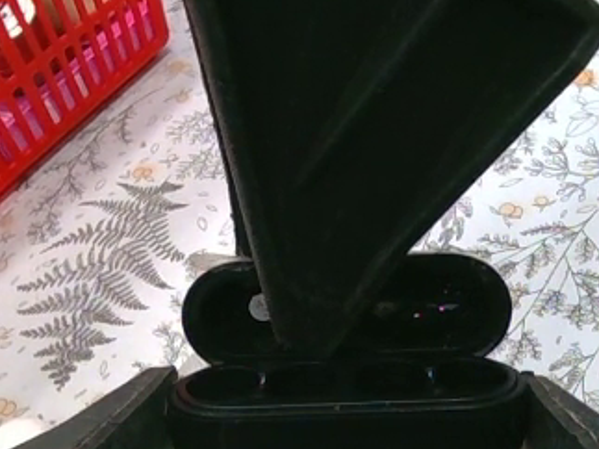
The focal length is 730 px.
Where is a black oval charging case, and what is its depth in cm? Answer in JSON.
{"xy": [410, 420], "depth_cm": 12.7}
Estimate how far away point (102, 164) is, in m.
0.502
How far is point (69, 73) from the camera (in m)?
0.497
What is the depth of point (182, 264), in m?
0.432
